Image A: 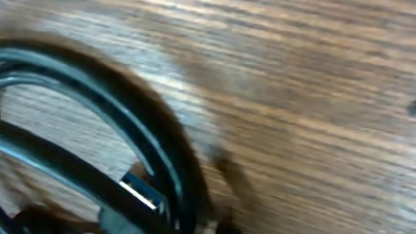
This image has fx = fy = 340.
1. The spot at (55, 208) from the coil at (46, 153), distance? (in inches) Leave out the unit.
2.9
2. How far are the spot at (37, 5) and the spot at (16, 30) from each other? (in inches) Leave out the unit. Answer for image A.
0.5
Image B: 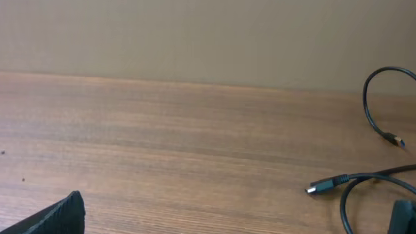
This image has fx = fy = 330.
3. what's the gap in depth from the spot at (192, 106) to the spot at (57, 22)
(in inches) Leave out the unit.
3.8
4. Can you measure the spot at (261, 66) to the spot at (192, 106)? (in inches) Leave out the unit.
6.2
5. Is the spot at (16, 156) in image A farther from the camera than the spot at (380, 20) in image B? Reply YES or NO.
NO.
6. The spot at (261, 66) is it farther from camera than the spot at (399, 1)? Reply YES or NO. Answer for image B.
YES.
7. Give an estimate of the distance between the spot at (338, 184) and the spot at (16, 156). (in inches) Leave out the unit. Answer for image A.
2.7
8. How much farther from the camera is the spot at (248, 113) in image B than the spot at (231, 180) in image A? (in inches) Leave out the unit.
18.0
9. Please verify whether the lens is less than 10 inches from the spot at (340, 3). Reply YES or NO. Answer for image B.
NO.
